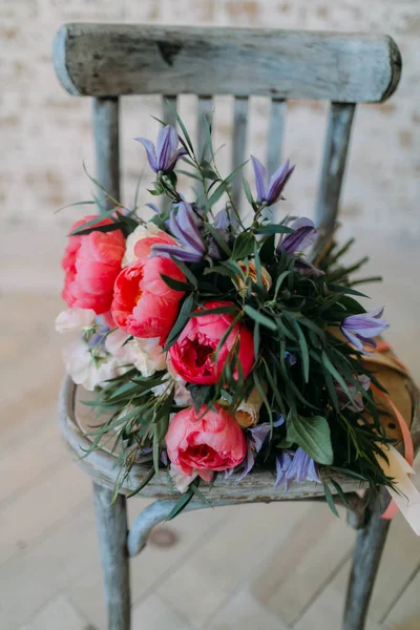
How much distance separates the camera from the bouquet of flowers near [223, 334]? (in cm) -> 83.2 cm
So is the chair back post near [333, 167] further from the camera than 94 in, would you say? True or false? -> false
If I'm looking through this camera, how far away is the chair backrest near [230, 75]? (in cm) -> 116.3 cm
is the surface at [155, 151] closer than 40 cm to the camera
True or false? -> false
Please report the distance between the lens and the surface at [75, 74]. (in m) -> 1.075 m
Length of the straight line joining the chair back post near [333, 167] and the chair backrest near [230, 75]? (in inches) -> 7.3 in
